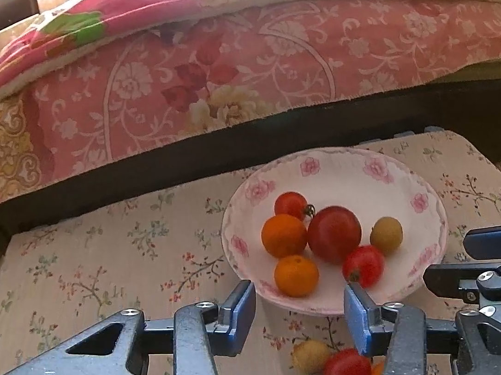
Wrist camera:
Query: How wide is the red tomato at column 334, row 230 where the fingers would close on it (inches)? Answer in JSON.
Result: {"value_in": 1.7}
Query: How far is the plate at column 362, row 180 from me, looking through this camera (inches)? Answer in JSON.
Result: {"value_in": 12.9}
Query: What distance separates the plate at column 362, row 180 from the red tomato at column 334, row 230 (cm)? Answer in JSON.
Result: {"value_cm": 9.3}
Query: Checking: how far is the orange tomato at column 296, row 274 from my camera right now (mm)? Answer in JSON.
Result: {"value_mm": 237}
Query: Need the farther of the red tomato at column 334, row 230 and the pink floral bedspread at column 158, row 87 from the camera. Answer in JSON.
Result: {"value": "pink floral bedspread"}
